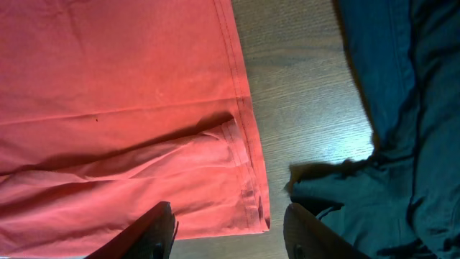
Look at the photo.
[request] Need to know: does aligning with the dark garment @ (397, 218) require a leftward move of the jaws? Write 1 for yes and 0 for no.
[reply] 0
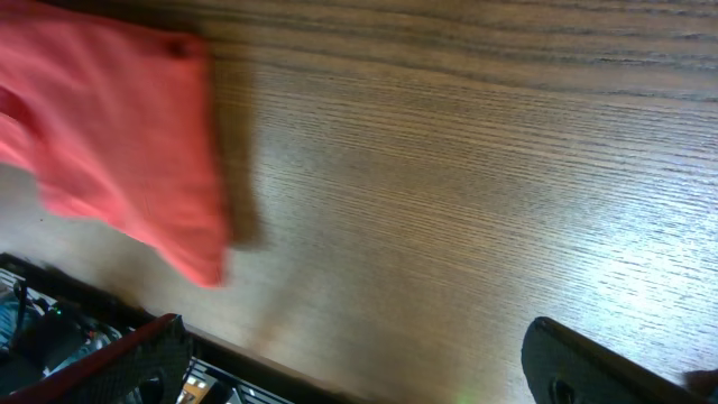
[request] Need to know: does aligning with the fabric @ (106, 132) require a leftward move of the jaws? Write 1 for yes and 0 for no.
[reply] 1
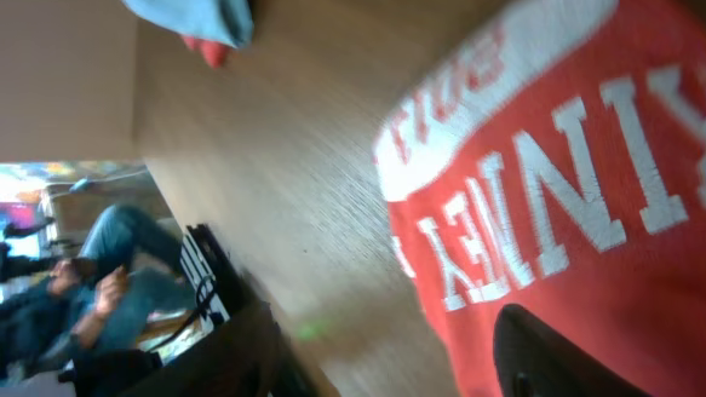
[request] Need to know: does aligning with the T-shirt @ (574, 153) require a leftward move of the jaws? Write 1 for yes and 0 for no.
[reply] 0
